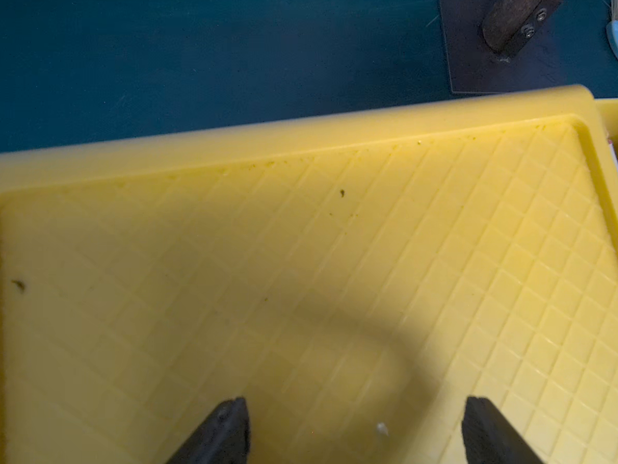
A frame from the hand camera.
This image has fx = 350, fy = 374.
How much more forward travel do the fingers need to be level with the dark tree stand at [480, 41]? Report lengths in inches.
Around 14.0 in.
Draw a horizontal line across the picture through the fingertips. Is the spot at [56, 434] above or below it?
Below.
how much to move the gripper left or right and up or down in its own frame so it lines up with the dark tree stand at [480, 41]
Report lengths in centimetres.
Right: 13.7 cm, up: 5.2 cm.
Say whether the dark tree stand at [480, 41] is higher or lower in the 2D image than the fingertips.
Higher.
